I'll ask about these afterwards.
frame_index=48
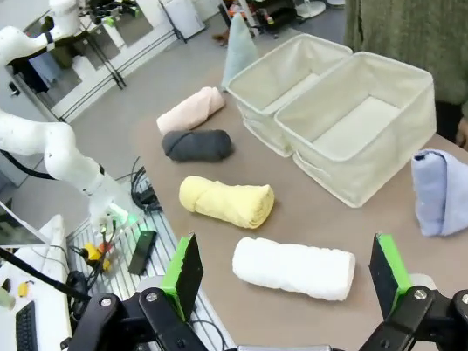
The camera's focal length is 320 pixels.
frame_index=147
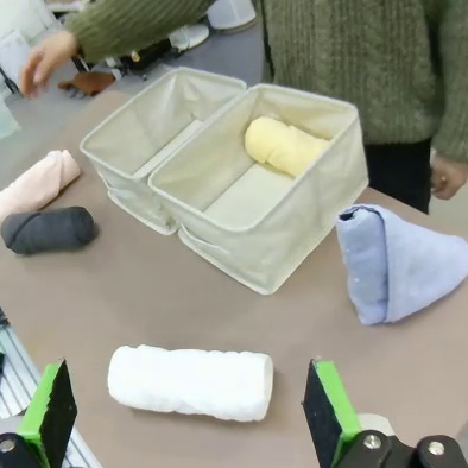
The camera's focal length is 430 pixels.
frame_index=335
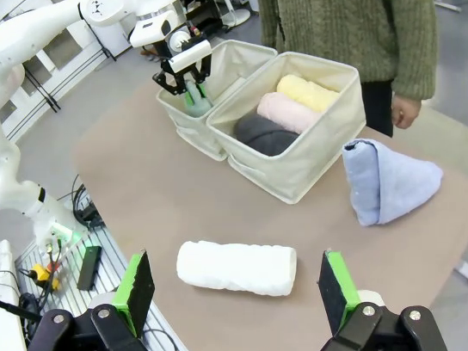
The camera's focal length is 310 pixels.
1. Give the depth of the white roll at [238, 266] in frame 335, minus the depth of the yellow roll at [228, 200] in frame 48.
-14.0cm.
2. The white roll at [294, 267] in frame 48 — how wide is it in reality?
8.0cm.
